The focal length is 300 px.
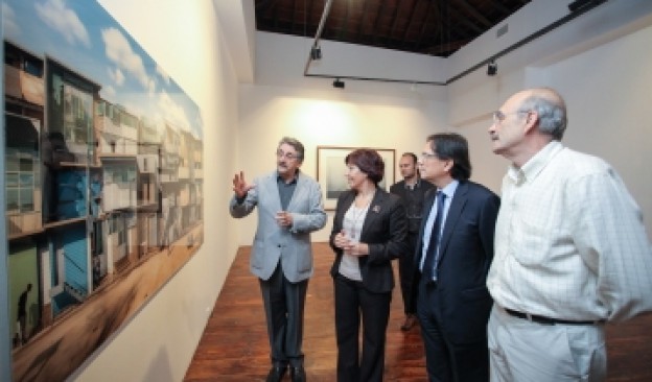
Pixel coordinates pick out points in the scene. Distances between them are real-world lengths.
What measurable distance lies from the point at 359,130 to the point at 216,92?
417 centimetres

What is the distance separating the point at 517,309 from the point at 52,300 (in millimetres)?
1522

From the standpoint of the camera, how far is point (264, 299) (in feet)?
7.07

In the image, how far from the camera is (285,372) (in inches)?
90.7

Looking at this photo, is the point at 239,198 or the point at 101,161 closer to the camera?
the point at 101,161

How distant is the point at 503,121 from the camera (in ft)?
4.19

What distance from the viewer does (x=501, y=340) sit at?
1.28 m

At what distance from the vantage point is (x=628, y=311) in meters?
1.02

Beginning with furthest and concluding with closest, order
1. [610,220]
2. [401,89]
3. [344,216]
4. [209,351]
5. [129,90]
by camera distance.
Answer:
[401,89]
[209,351]
[344,216]
[129,90]
[610,220]

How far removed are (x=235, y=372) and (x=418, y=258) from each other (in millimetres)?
1700

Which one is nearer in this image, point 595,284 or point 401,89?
point 595,284

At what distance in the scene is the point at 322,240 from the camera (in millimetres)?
7098

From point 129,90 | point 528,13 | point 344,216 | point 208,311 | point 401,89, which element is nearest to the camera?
point 129,90

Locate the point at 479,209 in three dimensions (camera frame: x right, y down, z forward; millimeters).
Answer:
(758, 91, 1506)

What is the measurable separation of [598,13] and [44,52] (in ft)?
18.9

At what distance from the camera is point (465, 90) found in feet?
22.9

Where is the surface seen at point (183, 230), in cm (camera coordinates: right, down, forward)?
(-96, 26, 205)

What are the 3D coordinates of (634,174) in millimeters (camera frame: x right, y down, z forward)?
(3890, -204, 3832)

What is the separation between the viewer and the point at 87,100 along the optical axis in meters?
0.94

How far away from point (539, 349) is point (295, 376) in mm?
1619

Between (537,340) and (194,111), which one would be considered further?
(194,111)

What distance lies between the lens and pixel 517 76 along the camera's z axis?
5.46m

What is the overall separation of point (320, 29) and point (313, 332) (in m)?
4.17
